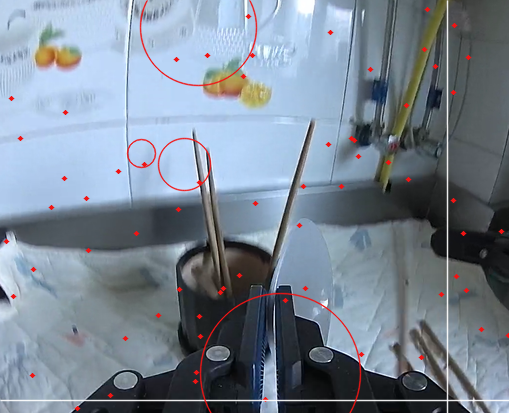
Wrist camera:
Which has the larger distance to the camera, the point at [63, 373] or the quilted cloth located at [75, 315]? The quilted cloth located at [75, 315].
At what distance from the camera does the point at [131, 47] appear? Approximately 31.6 cm.
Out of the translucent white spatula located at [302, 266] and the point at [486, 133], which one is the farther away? The point at [486, 133].
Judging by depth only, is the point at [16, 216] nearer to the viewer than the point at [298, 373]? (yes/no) No.
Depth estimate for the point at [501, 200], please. Approximately 53.5 cm.
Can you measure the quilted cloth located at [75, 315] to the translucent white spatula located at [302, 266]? Approximately 33.7 cm.
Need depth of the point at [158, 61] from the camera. Approximately 33.8 cm.
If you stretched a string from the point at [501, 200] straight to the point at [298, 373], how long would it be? Approximately 73.0 cm.
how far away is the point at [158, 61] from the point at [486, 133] Approximately 63.8 cm.
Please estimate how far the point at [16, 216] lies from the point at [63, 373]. Approximately 22.6 cm.
